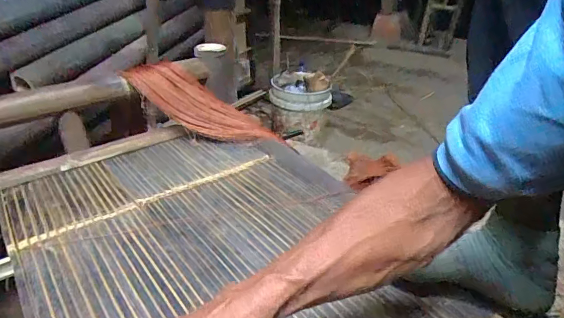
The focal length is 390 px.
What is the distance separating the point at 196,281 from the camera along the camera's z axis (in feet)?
1.711

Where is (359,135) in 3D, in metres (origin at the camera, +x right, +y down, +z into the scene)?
(0.447, -0.135, 2.257)

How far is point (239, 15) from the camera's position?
2400mm

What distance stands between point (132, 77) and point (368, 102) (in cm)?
227.2

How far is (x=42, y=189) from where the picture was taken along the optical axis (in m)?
0.705

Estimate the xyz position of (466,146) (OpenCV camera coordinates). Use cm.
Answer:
(14.4, -1.0, 30.4)

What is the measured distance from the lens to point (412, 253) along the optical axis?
33.5cm

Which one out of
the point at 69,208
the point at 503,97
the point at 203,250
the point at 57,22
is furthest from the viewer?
the point at 57,22

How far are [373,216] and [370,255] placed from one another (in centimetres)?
3.3

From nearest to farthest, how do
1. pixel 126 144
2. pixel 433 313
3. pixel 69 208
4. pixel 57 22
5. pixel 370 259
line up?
pixel 370 259
pixel 433 313
pixel 69 208
pixel 126 144
pixel 57 22

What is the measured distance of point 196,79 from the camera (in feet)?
2.969

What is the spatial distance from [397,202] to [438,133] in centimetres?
224.7

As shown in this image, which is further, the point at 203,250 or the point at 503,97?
the point at 203,250

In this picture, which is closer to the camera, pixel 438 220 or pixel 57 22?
pixel 438 220

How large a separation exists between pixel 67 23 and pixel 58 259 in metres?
0.914

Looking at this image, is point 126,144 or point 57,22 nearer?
point 126,144

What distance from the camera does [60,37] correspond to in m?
1.233

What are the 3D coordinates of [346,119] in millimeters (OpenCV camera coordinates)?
(433, -264, 2612)

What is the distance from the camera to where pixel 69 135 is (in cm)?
79.9

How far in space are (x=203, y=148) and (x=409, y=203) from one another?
0.591 meters

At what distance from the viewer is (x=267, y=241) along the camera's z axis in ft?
1.960

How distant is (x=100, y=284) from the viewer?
51.3 cm

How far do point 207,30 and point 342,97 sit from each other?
4.219 ft
